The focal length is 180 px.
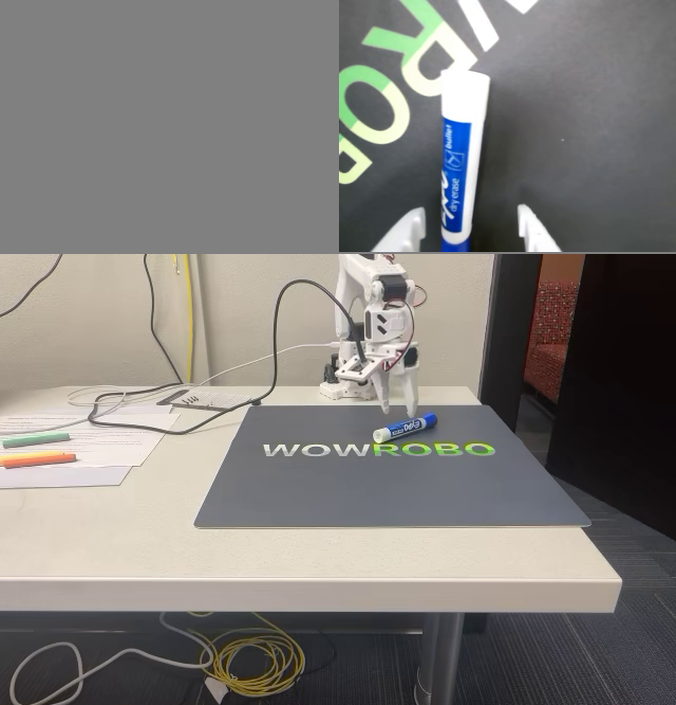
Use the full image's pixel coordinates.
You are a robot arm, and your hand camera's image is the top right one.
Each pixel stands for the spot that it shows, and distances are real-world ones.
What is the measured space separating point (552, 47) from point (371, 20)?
7.7 cm

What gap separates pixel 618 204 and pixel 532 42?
10.3 centimetres

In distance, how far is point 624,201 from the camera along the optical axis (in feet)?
0.35

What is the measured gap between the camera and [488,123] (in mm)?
92

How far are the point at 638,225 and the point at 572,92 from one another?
9.8cm

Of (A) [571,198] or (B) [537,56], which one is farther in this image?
(A) [571,198]

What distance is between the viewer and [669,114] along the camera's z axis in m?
0.09

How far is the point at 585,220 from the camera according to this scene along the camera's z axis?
114mm

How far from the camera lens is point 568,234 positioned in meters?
0.12

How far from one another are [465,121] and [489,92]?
0.02 meters

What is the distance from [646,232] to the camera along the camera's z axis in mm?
116

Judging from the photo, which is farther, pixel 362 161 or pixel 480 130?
pixel 362 161

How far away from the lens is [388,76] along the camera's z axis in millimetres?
85

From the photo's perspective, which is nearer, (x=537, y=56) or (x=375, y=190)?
(x=537, y=56)

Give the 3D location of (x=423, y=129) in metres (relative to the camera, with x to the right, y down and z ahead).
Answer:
(-0.043, 0.000, 0.094)

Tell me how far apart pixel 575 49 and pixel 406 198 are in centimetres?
12.3

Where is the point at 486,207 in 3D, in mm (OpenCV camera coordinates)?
(-13, 48, 112)

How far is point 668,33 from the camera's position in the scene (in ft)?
0.24

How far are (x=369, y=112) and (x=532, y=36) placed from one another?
0.09m

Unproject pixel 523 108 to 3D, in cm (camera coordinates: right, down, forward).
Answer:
(0.8, -1.0, 8.8)

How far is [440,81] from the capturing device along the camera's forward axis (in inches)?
3.34
